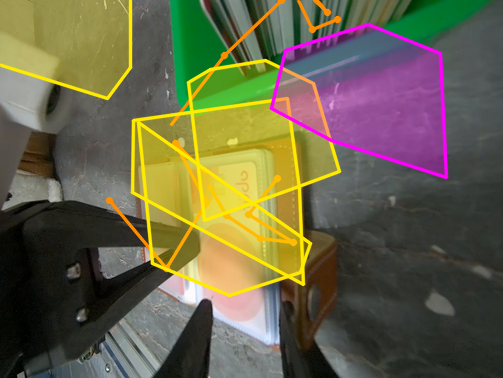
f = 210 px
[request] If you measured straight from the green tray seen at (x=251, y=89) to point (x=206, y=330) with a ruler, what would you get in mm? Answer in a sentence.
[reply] The distance separating the green tray seen at (x=251, y=89) and point (x=206, y=330) is roughly 85 mm.
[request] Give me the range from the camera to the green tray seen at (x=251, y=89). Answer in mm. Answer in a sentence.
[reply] The green tray seen at (x=251, y=89) sits 69 mm from the camera.
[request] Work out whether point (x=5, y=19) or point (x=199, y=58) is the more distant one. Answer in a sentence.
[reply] Depth comparison of point (x=5, y=19) and point (x=199, y=58): the farther is point (x=5, y=19).
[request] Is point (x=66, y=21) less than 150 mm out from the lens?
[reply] no
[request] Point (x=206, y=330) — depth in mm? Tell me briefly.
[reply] Point (x=206, y=330) is at a depth of 82 mm.
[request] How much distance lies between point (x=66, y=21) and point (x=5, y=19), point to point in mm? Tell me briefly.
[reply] Going straight from point (x=66, y=21) to point (x=5, y=19) covers 296 mm.
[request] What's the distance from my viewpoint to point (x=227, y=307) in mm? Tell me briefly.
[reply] Looking through the camera, point (x=227, y=307) is about 124 mm away.
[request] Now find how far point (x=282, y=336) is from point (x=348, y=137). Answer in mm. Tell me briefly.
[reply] The Euclidean distance from point (x=348, y=137) to point (x=282, y=336) measures 83 mm.
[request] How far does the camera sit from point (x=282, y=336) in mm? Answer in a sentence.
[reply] Seen from the camera, point (x=282, y=336) lies at a depth of 89 mm.
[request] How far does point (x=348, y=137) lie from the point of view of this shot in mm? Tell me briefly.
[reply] The scene depth at point (x=348, y=137) is 90 mm.
